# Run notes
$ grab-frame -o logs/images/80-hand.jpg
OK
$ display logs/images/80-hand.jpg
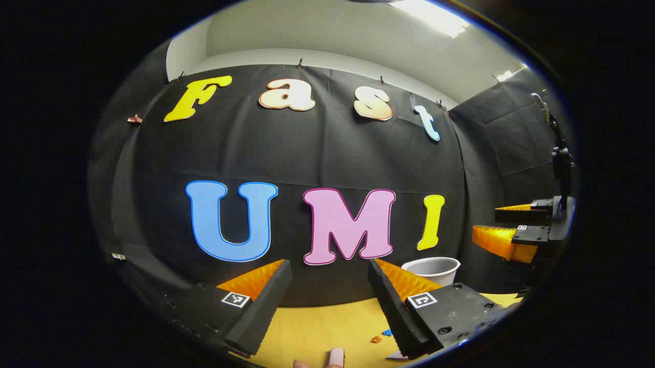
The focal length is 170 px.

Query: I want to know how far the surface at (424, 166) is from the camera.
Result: 0.447 m
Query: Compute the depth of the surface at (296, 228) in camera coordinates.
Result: 0.342 m
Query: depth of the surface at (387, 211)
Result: 0.397 m
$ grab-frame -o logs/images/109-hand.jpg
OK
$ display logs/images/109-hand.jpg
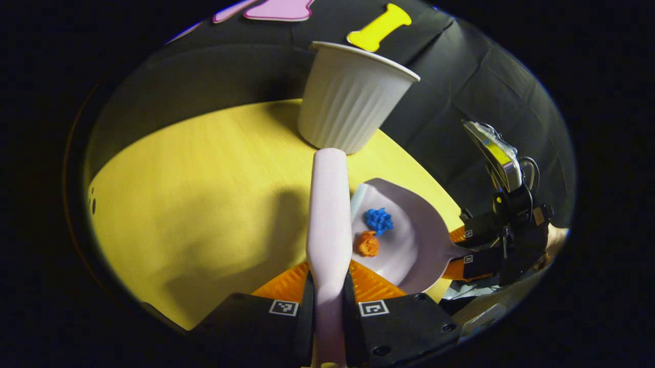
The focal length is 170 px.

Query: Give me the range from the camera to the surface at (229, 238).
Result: 0.153 m
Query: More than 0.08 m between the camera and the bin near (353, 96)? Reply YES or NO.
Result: YES
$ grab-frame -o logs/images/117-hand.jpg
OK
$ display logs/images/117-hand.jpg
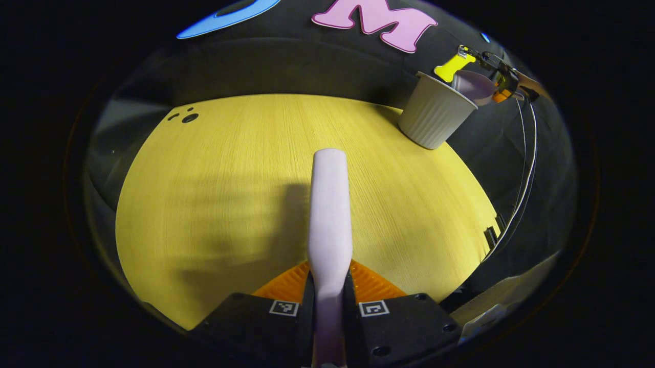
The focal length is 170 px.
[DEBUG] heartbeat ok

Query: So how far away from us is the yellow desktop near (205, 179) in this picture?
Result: 0.195 m
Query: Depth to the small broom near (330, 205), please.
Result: 0.118 m
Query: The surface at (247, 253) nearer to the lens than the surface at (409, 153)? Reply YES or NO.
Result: YES
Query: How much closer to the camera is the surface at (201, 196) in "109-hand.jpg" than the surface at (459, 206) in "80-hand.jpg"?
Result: 0.293 m
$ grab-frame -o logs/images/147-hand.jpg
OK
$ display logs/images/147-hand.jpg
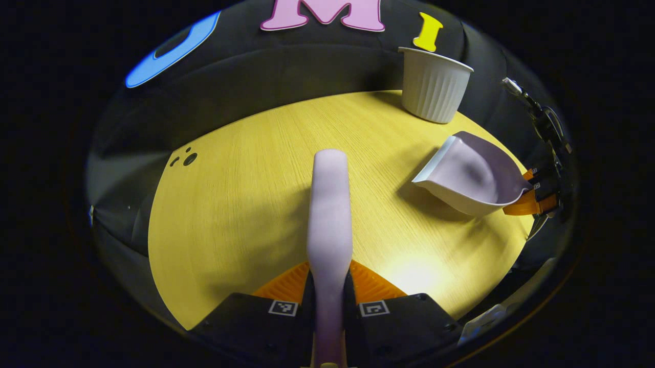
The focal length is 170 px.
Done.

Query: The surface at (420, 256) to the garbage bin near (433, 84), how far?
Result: 0.360 m
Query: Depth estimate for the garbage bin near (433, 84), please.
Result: 0.217 m
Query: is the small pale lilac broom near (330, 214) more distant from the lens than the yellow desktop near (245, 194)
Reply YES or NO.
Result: NO
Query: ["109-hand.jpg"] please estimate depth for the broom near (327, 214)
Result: 0.115 m
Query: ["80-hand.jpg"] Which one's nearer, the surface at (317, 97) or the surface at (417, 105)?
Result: the surface at (317, 97)
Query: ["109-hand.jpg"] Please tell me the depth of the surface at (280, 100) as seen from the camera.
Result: 0.331 m
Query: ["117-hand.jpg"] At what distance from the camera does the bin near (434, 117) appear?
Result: 0.298 m
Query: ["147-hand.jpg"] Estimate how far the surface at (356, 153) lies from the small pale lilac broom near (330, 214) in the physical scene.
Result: 0.170 m
